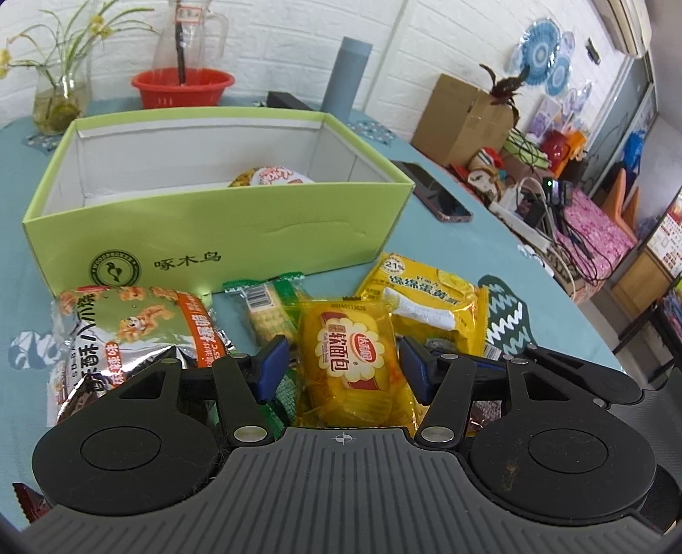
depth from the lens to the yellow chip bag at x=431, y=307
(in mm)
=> 231 millimetres
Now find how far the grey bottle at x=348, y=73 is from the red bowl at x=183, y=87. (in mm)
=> 300 millimetres
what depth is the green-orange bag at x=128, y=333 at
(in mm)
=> 126 millimetres
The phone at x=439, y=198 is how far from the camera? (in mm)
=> 463 millimetres
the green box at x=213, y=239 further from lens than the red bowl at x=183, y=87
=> No
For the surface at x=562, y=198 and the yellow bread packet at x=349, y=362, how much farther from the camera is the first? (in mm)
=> 706 millimetres
